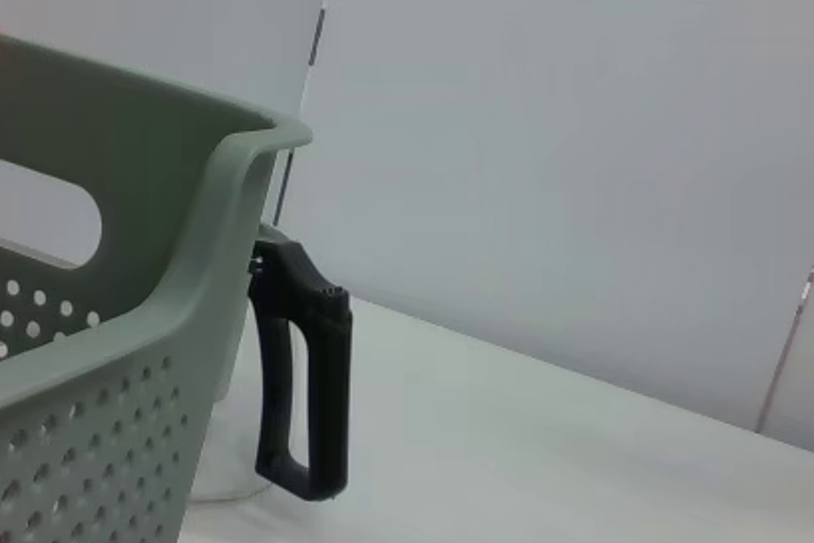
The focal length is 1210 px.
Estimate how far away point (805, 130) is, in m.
0.824
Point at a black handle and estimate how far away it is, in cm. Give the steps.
Pixel: (289, 291)
Edges: (297, 244), (309, 500)
Apparent size = √((309 - 297)² + (500 - 244)²) = 256 px
Actual size ≈ 11.1 cm
Distance = focal length · actual size / apparent size = 1210 · 11.1 / 256 = 52.5 cm
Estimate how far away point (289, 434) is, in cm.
54.0
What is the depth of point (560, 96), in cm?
87.5
